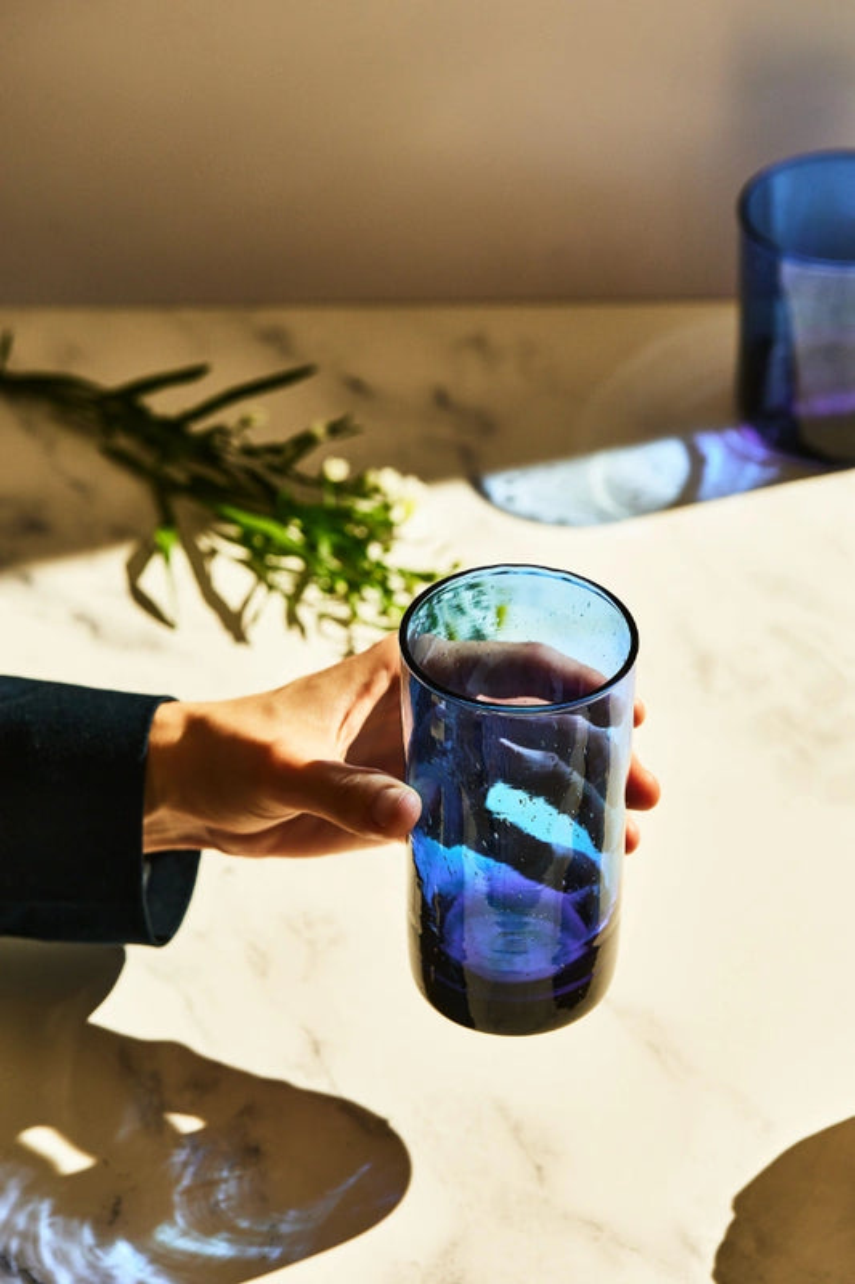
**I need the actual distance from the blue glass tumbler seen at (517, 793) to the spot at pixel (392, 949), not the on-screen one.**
13.2 cm.

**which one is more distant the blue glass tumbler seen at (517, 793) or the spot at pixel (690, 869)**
The spot at pixel (690, 869).

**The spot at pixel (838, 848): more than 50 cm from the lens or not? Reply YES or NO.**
YES.

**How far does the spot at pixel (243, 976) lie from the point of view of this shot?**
86.3 cm.

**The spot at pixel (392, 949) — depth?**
86.9 cm.

